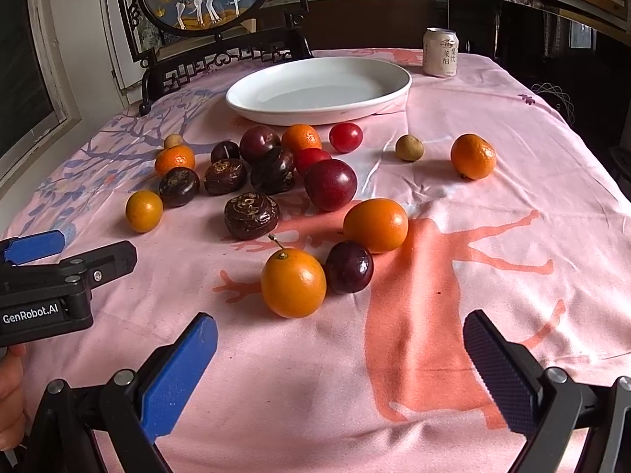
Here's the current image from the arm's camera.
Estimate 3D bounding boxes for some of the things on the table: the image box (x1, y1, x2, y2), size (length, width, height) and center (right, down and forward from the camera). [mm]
1. orange fruit: [261, 248, 327, 318]; [30, 26, 34]; [-10, 29, 154] mm

